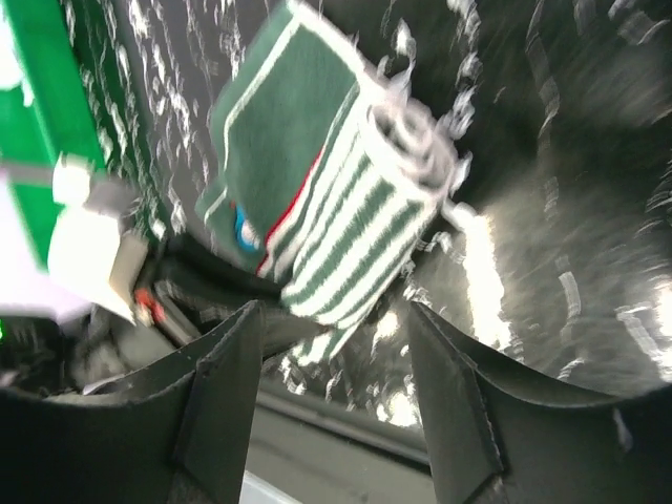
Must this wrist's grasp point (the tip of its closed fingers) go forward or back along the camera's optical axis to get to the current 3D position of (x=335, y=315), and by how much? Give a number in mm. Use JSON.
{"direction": "forward", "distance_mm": 126}

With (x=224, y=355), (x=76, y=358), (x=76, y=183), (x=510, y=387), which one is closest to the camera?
(x=510, y=387)

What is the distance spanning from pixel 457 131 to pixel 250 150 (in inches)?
5.88

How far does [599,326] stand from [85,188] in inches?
11.15

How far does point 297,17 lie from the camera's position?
0.900 ft

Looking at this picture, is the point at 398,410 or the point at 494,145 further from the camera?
the point at 398,410

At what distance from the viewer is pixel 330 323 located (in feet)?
0.937

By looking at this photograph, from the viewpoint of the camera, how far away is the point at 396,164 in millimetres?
193

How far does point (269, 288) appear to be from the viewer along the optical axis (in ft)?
0.965

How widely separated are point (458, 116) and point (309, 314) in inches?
6.20

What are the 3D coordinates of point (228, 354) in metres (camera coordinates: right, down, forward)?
(-0.027, 0.024, 0.099)

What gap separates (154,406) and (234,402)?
46 millimetres

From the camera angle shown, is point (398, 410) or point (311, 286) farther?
point (398, 410)

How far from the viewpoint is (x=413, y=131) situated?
201mm

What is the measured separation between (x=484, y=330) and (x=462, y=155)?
11.2 centimetres

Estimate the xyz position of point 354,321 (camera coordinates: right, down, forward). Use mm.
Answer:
(10, 45, 284)

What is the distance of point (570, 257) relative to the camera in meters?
0.220

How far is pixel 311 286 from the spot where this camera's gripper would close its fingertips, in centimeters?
11.9

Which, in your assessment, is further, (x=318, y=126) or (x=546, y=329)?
(x=318, y=126)

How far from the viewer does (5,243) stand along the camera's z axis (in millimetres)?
671

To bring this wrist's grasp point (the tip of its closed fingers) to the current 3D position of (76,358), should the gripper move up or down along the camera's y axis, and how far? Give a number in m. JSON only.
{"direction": "down", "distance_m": 0.047}

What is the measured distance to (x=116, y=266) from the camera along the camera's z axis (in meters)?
0.228

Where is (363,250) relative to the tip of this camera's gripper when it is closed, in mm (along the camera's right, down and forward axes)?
(15, -23, 78)

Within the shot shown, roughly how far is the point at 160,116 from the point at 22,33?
198 millimetres

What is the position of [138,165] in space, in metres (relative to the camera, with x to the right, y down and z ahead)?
(-0.242, -0.109, 0.489)

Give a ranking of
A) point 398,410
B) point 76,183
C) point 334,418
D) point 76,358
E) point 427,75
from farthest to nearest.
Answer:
point 334,418 > point 398,410 > point 76,358 > point 427,75 > point 76,183

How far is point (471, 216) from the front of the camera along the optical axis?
248mm
